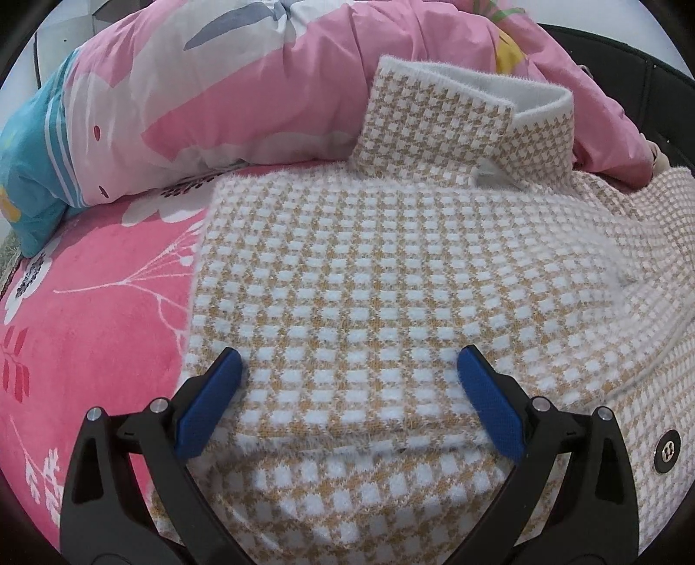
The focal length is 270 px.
Depth-wise, of pixel (446, 461) and pixel (214, 121), the nearer is pixel (446, 461).
Depth-wise, the bunched pink floral quilt seen at (261, 87) exceeds pixel (388, 447) by 9 cm.
Comparing the beige-and-white checked knit jacket seen at (369, 270) and pixel (426, 484), the smaller distance from the camera belongs to pixel (426, 484).
Looking at pixel (541, 121) and pixel (427, 381), what sits nearer the lens is pixel (427, 381).
